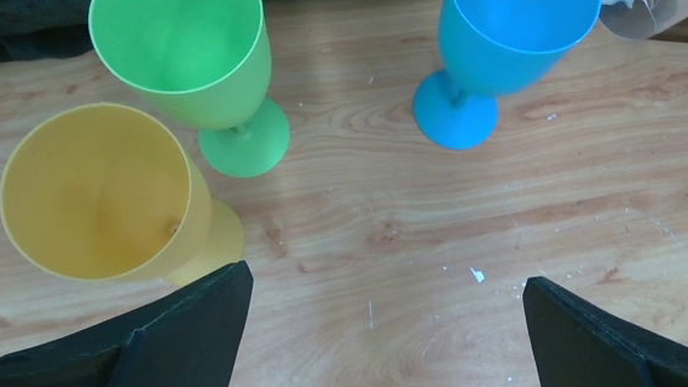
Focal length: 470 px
Starting at the blue goblet at (521, 3) in the picture, which direction, right or left, leads horizontally to the green cup at (175, 17)? left
If the arm must stay on the far side of the blue goblet at (521, 3) from the green cup at (175, 17), which side of the blue goblet at (521, 3) should it be on, right or left? right
